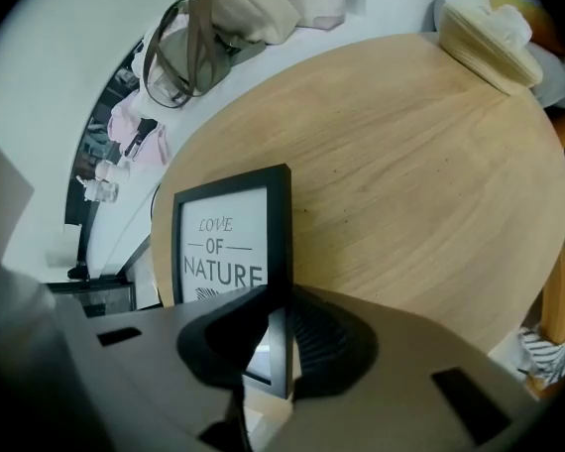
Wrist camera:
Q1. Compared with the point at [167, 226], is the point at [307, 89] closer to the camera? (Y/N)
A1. Y

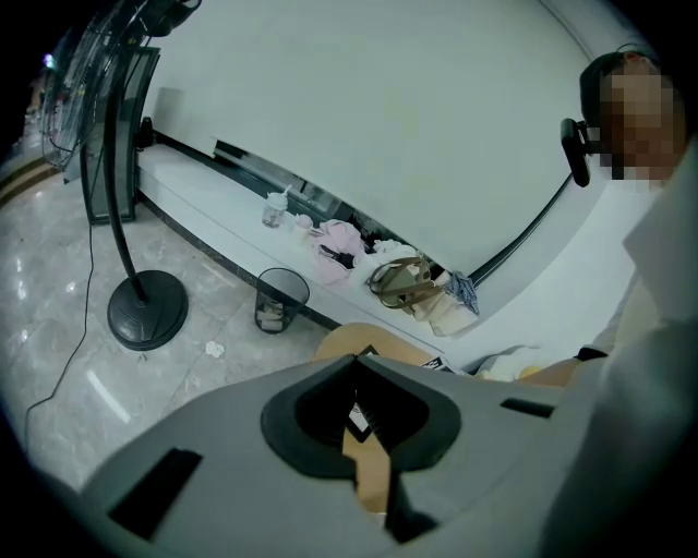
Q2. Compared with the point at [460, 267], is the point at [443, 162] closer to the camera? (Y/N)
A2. Y

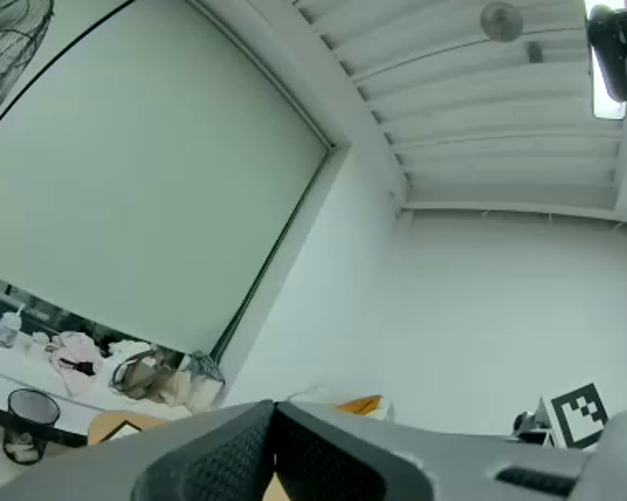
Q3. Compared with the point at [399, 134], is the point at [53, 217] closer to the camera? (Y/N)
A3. Y

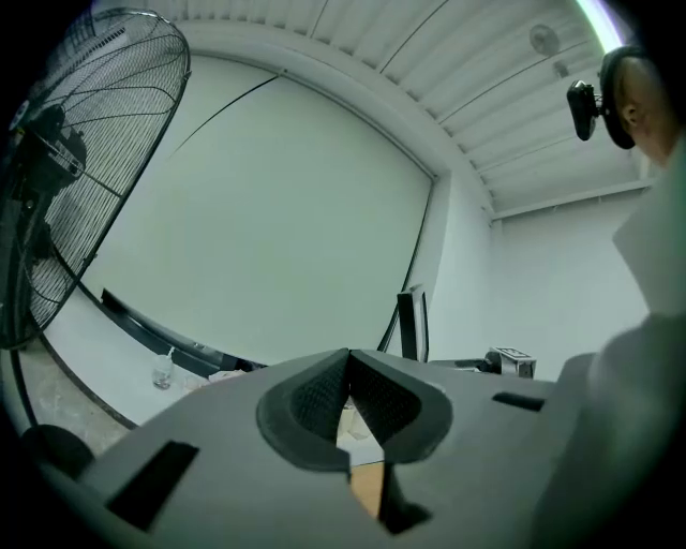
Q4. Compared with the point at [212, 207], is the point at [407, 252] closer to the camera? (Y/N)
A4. N

